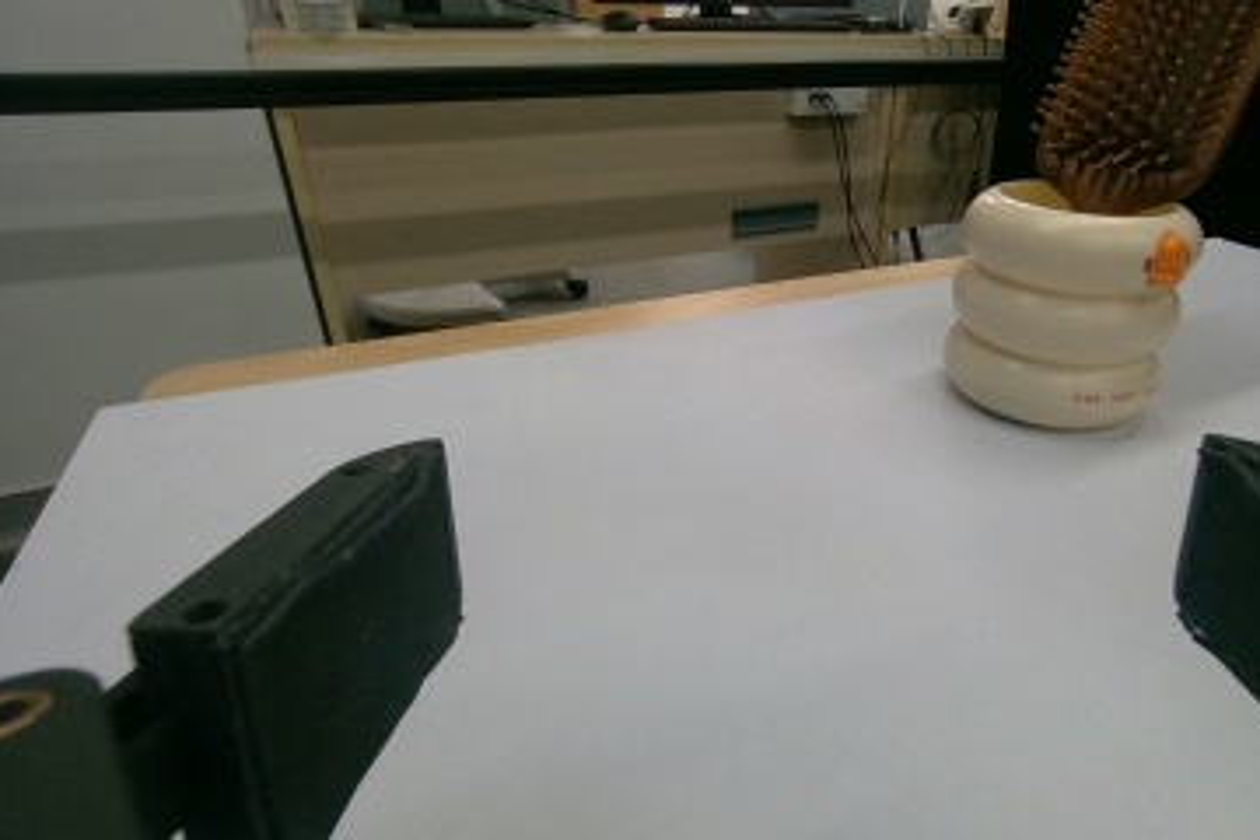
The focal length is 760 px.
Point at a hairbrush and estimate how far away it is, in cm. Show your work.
Pixel: (1163, 57)
Edges: (1064, 50), (1232, 128)
Apparent size = √((1232 - 1064)² + (128 - 50)²) = 185 px
Real size ≈ 8.2 cm
Distance = focal length · real size / apparent size = 760 · 8.2 / 185 = 33.7 cm
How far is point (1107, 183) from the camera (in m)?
0.336
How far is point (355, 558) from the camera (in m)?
0.069
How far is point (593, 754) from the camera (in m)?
0.196
